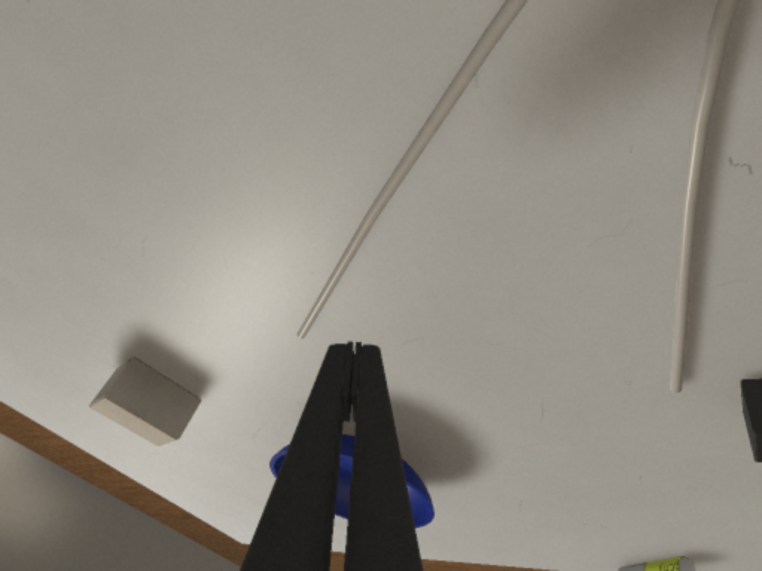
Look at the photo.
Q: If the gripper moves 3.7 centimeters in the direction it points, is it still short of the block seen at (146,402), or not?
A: Yes
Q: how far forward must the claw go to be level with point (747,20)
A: 2.0 centimeters
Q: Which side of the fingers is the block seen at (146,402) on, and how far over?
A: Left 13.7 centimeters
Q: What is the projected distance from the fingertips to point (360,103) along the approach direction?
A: 4.4 centimeters
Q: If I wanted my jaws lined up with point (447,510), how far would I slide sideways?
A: Right 5.3 centimeters
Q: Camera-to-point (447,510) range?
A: 35.4 centimeters
